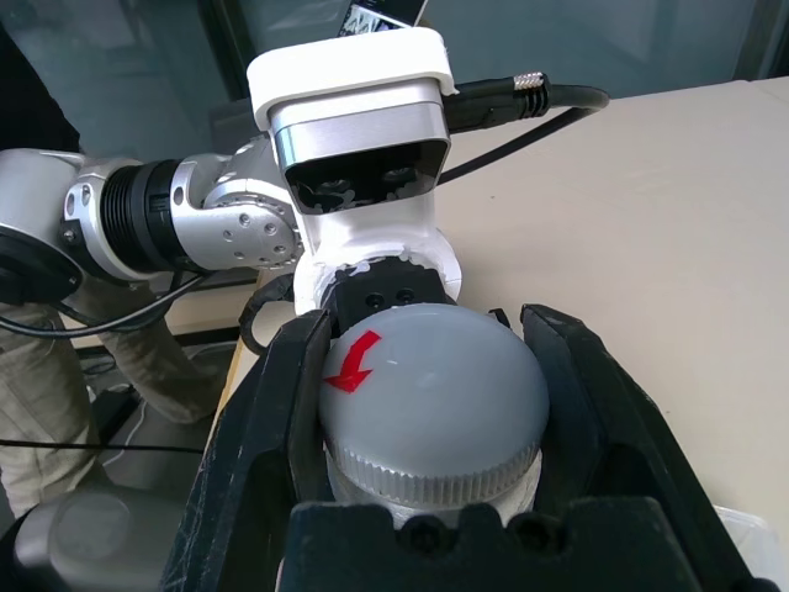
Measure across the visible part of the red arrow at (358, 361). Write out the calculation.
Actual size ≈ 1.6 cm
Opposite edges: (338, 389), (378, 336)
Apparent size = √((378 − 338)² + (389 − 336)²) = 66 px
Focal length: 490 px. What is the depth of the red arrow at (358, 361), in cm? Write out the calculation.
Distance from the camera = focal length × actual size / apparent size = 490 × 1.6 / 66 = 11.9 cm
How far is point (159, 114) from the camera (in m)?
1.18
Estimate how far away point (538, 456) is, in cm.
10.3
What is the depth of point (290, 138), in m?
0.13
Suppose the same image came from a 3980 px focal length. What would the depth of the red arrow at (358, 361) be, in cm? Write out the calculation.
Distance from the camera = focal length × actual size / apparent size = 3980 × 1.6 / 66 = 96.5 cm
